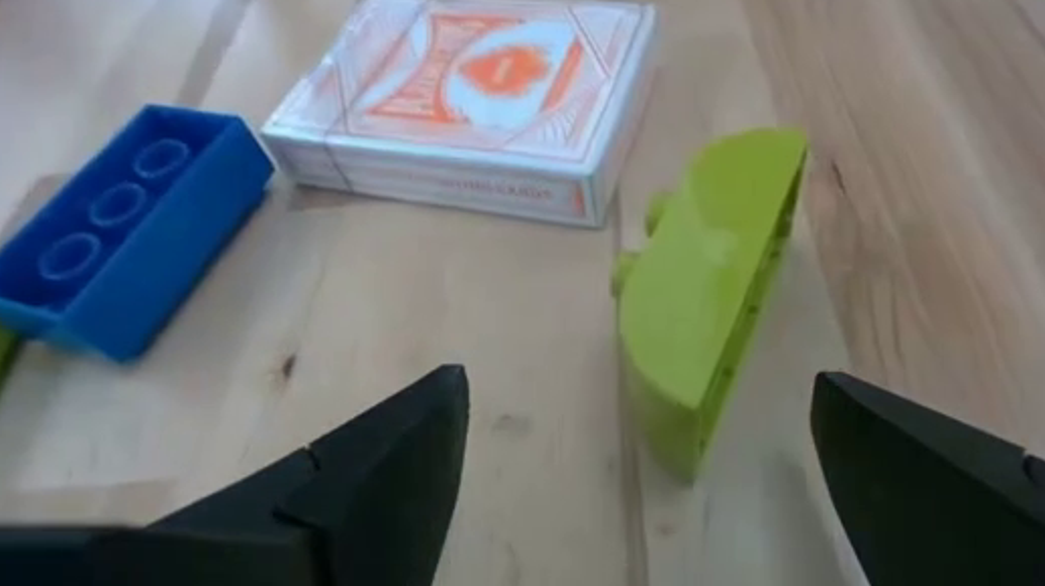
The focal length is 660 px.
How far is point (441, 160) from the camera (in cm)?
15.8
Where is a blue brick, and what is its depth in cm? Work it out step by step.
Position in the image: (98, 269)
Edges: (73, 179), (187, 296)
Apparent size = sqrt((187 - 73)^2 + (296 - 179)^2) = 163 px
Actual size: about 4.0 cm
Depth = focal length * actual size / apparent size = 660 * 4.0 / 163 = 16.2 cm
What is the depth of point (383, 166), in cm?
16.6
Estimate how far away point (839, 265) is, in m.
0.147
